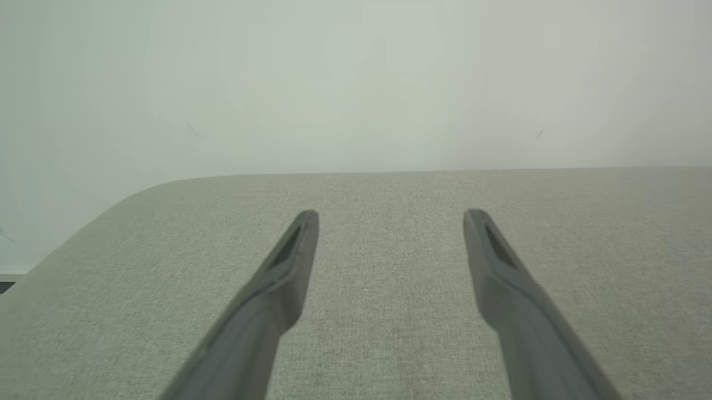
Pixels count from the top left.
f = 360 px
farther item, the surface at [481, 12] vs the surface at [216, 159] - The surface at [216, 159].
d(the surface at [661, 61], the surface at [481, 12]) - 31.1 centimeters.
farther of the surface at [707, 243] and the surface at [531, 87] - The surface at [531, 87].
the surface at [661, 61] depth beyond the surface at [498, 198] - 15.9 centimeters.
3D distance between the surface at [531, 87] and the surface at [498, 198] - 29.8 centimeters.
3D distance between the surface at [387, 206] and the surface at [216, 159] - 40.0 centimeters.
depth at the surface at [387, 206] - 37.3 centimeters.
